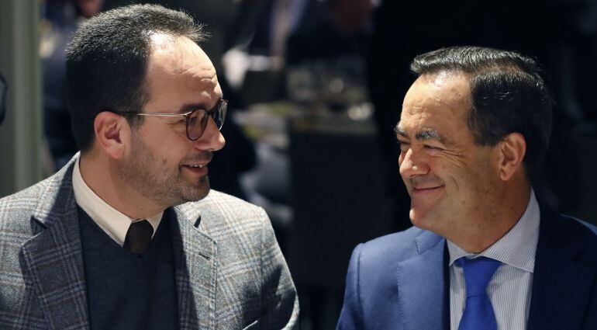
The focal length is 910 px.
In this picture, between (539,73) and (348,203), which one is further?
(348,203)

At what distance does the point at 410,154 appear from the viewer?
2.56 meters

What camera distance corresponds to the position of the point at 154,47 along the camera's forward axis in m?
2.46

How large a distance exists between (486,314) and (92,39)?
1303 millimetres

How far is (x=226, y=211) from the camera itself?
8.98 feet

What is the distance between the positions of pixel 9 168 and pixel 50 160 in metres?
2.46

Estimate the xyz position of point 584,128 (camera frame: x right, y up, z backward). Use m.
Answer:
(1.67, 0.21, -5.30)

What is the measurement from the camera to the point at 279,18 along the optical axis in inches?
435

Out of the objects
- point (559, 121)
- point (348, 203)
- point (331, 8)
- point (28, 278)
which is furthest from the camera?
point (331, 8)

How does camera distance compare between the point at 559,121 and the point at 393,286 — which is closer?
the point at 393,286

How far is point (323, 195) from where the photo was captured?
5.61m

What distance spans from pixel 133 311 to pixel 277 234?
3724 mm

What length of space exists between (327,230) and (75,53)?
3282 millimetres

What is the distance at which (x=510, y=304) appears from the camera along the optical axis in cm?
251

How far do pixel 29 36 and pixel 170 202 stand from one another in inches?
37.4

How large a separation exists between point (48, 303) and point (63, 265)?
11 cm

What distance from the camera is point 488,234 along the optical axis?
2.57 m

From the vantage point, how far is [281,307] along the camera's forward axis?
2.68 m

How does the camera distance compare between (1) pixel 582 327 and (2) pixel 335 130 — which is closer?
(1) pixel 582 327

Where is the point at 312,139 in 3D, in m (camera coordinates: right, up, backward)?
(0.08, 0.16, -5.66)

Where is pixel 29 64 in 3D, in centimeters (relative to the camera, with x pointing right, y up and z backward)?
(-91, 34, -308)

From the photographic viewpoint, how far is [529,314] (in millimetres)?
2457

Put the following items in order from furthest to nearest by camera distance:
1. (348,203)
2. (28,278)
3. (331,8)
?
(331,8) → (348,203) → (28,278)
